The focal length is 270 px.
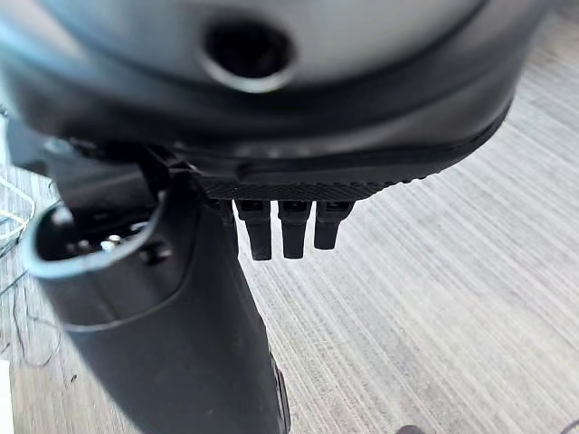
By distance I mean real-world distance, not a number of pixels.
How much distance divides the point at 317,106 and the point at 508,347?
63.8 cm

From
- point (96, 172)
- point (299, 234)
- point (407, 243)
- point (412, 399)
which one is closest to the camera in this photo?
point (96, 172)

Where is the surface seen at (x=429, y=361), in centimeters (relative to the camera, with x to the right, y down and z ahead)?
(25.8, 24.6, 49.7)

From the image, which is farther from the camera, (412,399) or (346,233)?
(346,233)

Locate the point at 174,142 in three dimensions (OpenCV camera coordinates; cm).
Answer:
(-2.2, -1.7, 5.3)

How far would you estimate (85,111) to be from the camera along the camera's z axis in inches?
1.85

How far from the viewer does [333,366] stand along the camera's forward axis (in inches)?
20.27

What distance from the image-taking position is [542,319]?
501 millimetres

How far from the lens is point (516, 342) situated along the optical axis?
1.615 feet

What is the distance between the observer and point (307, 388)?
1.656 feet

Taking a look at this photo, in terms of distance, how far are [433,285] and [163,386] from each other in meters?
0.597

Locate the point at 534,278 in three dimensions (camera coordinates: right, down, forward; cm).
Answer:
(48.5, 10.2, 53.3)

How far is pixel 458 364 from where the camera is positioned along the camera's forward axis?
489 millimetres

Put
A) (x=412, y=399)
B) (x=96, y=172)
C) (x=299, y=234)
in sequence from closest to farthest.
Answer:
(x=96, y=172) < (x=299, y=234) < (x=412, y=399)

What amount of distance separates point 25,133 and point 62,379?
86.1 cm

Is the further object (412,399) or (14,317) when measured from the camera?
(14,317)

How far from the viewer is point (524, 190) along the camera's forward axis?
0.617 m

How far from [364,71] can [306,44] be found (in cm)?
1.1

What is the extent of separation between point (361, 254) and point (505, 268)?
28.3cm

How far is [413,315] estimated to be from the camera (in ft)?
1.753

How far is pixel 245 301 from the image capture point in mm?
75

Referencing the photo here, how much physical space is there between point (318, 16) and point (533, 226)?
748 mm

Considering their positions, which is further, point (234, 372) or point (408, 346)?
point (408, 346)
